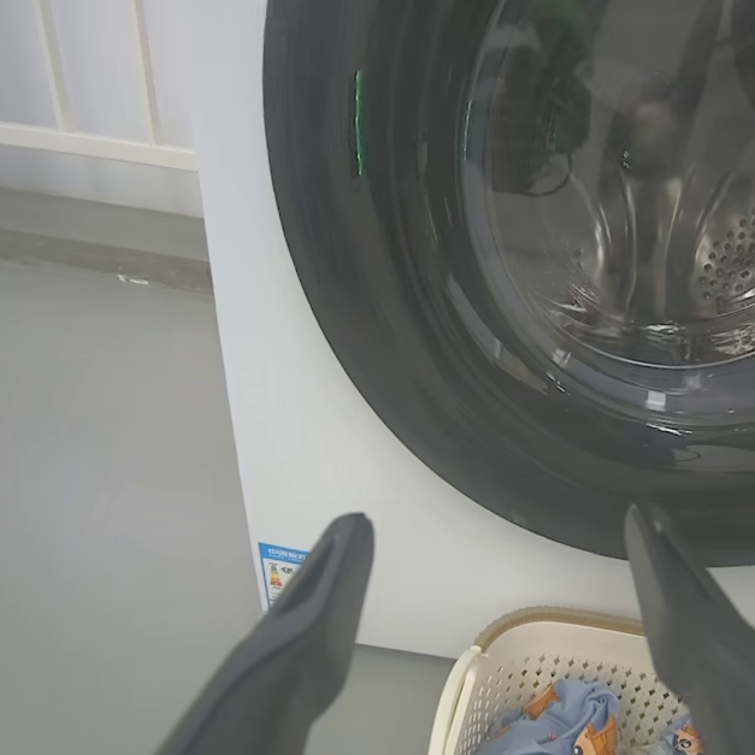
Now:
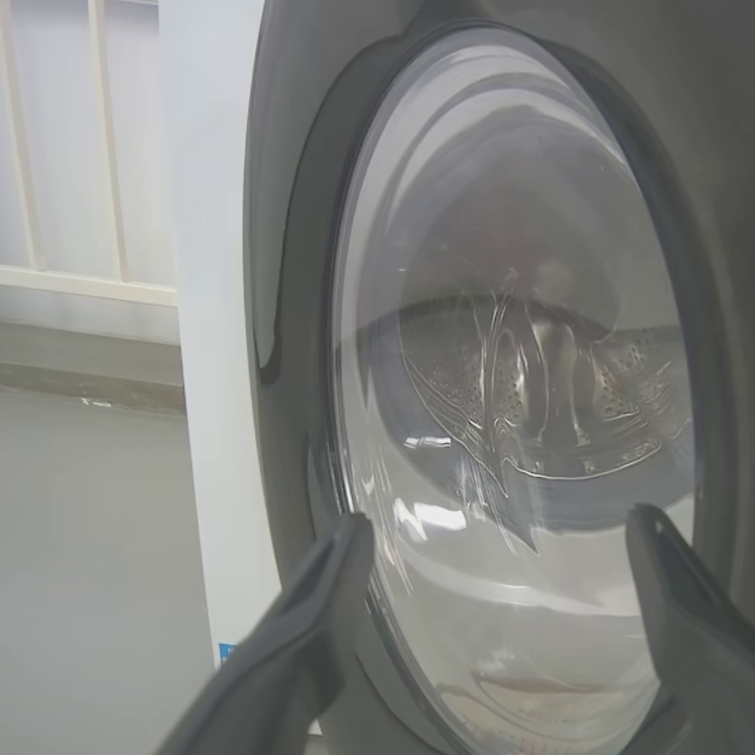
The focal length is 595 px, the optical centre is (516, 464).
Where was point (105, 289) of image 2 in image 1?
[137, 154]
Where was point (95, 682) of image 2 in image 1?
[131, 575]
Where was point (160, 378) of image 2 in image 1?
[197, 254]
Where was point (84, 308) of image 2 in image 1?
[118, 177]
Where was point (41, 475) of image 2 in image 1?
[77, 354]
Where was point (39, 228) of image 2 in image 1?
[64, 82]
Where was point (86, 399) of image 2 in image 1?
[123, 276]
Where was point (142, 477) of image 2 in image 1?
[181, 361]
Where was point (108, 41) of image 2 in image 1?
out of view
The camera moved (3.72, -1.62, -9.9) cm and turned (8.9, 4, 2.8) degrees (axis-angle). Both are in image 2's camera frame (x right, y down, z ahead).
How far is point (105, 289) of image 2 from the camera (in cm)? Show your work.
Same point in image 1: (137, 154)
Lens distortion: too large to triangulate
Depth by eye ≈ 130.2 cm
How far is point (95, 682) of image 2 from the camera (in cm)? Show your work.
Same point in image 1: (131, 575)
Lens distortion: too large to triangulate
Depth by eye ≈ 67.5 cm
